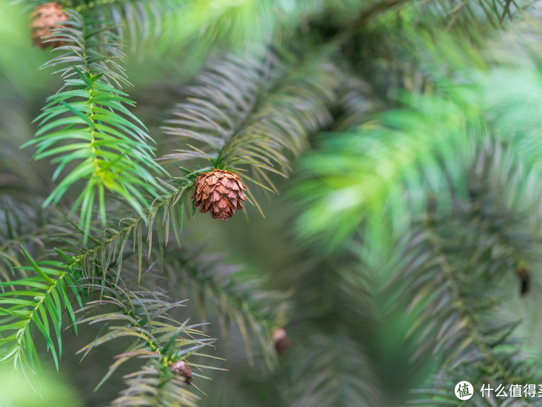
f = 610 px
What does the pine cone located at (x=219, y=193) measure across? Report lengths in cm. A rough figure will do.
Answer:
Approximately 3 centimeters.
